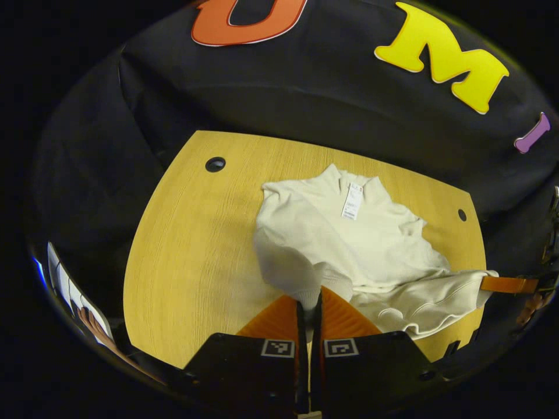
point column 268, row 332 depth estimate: 7.6cm
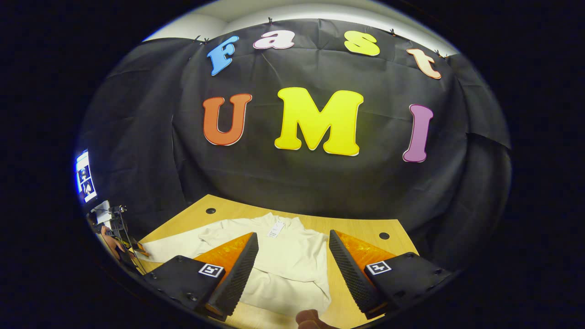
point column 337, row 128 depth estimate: 62.5cm
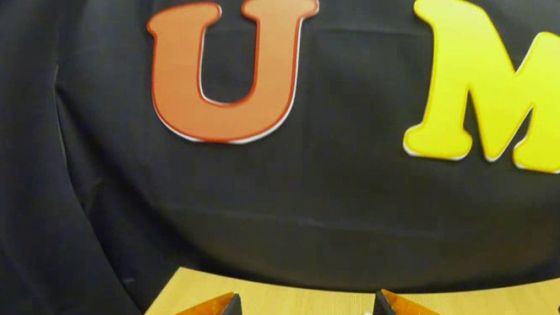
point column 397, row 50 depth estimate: 40.8cm
